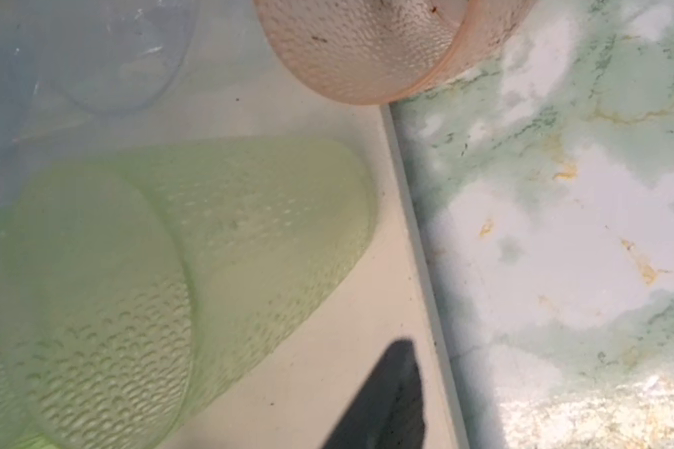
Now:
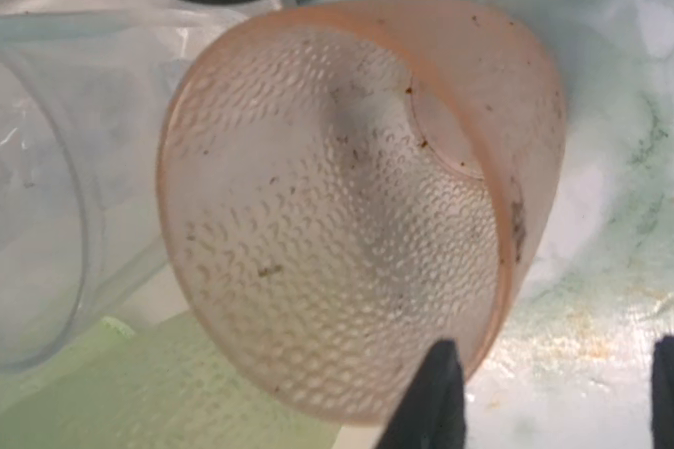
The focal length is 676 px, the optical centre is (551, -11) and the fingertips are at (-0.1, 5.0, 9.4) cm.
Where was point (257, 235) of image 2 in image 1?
[311, 17]
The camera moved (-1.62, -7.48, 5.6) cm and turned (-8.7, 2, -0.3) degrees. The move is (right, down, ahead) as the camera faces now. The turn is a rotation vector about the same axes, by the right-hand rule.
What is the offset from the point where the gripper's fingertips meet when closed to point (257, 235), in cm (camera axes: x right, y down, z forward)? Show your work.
In image 1: (311, 17)
Lens distortion: small
Corrected for the turn = (311, 17) rotated by (8.7, -2, 0.3) degrees = (283, -88)
Disparity in y = -88 − 235 = -323 px
Pixels from centre = -88 − (-11) = -77 px
Depth = (focal length × move down − pixels from centre × move ahead) / disparity = (676 × (-7.48) − (-77) × 5.6) / (-323) = (-5056.48 − (-431.2)) / (-323) = -4625.28 / (-323) = 14.3 cm
Right of the camera ≈ -6.3 cm
Down from the camera ≈ 4.9 cm
From the fingertips = (right, down, depth) − fingertips = (-6.3, 4.9, 14.3) − (-0.1, 5.0, 9.4) = (-6.2, -0.1, 4.9) cm
If I closed now, would that point be between the fingertips? no
